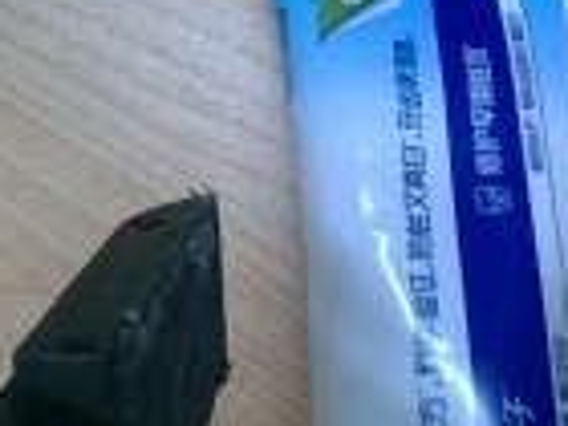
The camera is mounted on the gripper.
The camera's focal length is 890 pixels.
Question: Please tell me the depth of the tube at pixel (464,338) as seen from the camera. In cm, please. Tell me briefly. It may not be in the frame, in which case answer "can't see it".
Answer: Maybe 11.3 cm.

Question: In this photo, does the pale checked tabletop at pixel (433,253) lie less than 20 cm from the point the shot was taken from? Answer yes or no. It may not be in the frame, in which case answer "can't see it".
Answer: can't see it

